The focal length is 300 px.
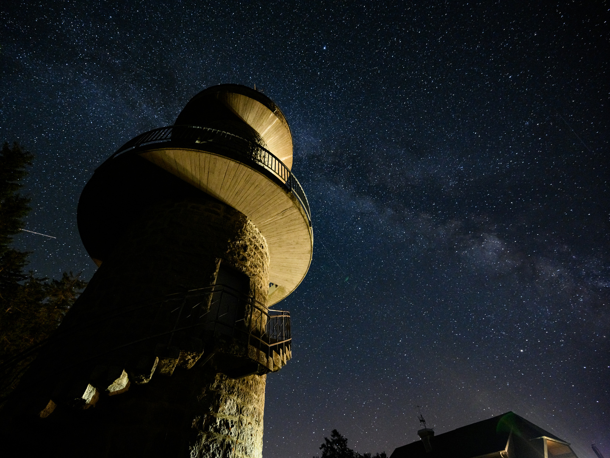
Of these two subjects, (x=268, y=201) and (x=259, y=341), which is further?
(x=268, y=201)

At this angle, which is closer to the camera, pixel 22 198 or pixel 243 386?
pixel 243 386

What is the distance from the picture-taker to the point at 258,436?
5.76 metres

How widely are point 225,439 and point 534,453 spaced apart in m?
17.2

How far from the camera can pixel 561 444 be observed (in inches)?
611

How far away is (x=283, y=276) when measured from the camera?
11369 millimetres

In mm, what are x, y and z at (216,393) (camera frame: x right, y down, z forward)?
(-1614, 2914, 5191)

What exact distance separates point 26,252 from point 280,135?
16.2 meters

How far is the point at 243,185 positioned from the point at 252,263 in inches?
84.0

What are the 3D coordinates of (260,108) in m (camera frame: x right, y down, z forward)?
(-2.11, -5.50, 13.37)

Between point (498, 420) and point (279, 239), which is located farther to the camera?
point (498, 420)

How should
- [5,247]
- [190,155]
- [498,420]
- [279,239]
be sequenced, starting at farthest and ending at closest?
1. [498,420]
2. [5,247]
3. [279,239]
4. [190,155]

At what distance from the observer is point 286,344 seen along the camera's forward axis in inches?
278

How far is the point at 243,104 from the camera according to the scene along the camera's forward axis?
13151mm

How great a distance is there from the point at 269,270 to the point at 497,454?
14742 mm

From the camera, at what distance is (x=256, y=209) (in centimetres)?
863

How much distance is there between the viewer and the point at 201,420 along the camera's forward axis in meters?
4.80

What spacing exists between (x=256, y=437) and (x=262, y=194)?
5597 mm

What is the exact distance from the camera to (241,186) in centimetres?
798

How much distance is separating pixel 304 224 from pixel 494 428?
56.9 ft

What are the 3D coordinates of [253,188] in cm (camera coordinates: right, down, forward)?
(-147, -113, 805)

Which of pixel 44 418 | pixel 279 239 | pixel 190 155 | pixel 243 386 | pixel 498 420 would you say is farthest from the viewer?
pixel 498 420

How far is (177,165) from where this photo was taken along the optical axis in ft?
25.0
